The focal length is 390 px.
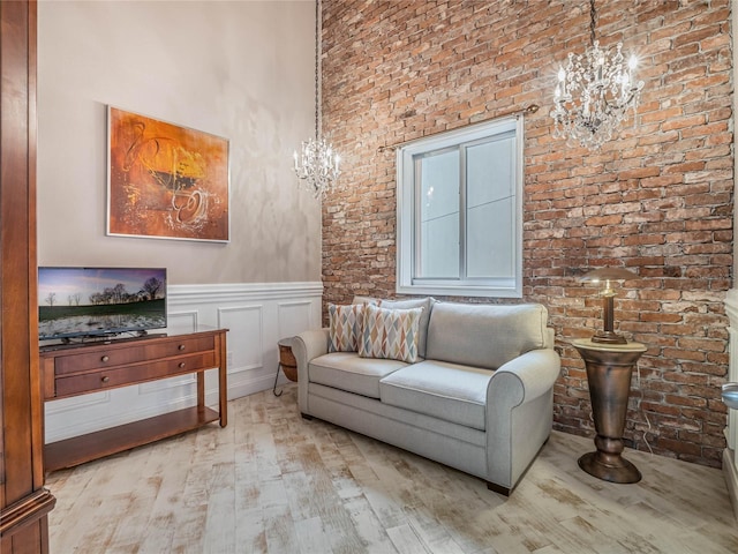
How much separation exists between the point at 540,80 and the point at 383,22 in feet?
6.18

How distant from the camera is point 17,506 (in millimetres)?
622

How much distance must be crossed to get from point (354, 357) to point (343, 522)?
1.32 m

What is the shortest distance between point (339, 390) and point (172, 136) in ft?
8.03

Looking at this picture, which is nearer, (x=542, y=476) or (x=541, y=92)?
(x=542, y=476)

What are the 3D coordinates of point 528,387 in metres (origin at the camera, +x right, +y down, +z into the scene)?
(0.83, 0.57, 2.00)

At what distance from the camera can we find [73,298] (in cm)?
238

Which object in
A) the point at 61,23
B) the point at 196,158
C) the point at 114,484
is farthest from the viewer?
the point at 196,158

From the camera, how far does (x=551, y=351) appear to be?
2.55 metres

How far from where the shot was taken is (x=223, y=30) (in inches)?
139

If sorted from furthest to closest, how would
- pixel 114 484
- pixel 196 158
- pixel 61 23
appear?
pixel 196 158, pixel 61 23, pixel 114 484

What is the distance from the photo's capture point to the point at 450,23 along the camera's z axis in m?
3.41

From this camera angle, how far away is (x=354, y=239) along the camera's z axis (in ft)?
13.8

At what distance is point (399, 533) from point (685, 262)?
7.44ft

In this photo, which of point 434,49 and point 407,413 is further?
point 434,49

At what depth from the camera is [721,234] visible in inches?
88.7

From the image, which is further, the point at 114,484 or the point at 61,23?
the point at 61,23

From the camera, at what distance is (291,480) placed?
2203 mm

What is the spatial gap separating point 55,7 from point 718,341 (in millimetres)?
4725

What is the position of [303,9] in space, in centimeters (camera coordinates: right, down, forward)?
(-72, -297, 430)

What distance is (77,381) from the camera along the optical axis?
89.2 inches

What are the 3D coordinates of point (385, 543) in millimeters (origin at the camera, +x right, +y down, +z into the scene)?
(74, 1170, 1701)

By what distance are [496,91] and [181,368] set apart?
321 cm
